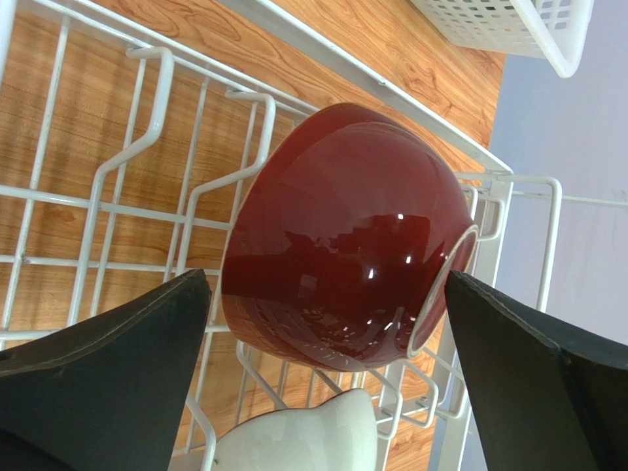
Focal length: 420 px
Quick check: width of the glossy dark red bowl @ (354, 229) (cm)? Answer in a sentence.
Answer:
I'd estimate 7.4 centimetres.
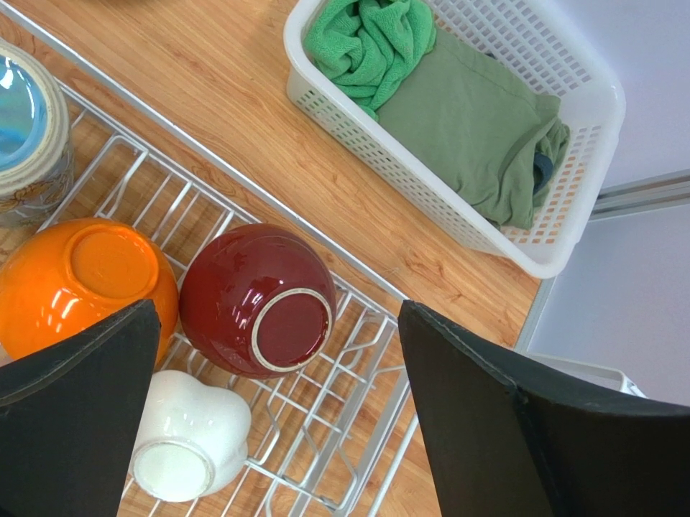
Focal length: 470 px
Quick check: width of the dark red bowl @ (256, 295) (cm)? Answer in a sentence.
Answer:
I'd estimate 10.5 centimetres.
